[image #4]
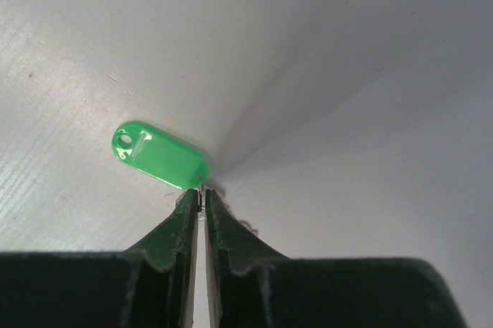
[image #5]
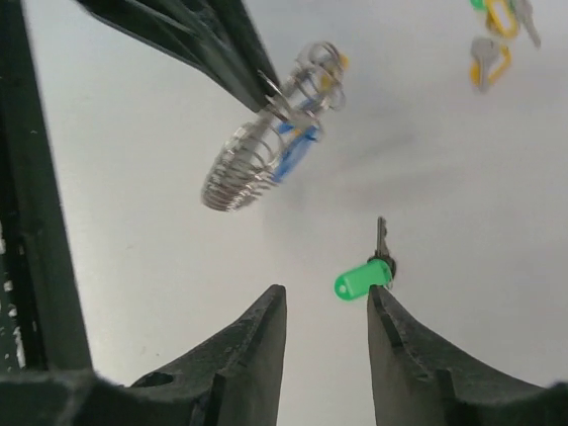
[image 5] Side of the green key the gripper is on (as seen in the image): left
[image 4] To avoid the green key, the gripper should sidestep right.
